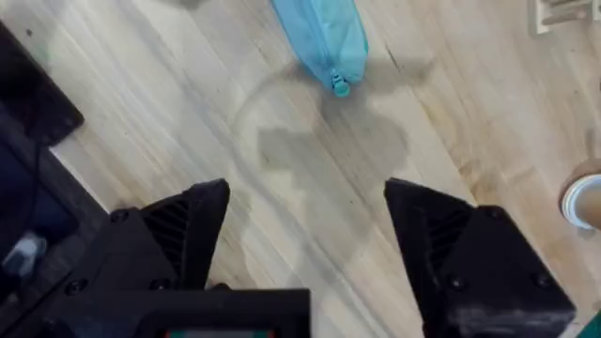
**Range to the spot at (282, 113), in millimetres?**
Around 455 mm.

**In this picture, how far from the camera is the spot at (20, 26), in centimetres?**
Around 42.4 cm.

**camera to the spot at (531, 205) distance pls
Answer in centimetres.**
Around 49.1 cm.

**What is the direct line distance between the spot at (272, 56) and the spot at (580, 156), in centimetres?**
Around 43.9 cm.

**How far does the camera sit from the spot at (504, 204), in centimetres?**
Around 49.1 cm.

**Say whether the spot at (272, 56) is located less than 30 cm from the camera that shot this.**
No.

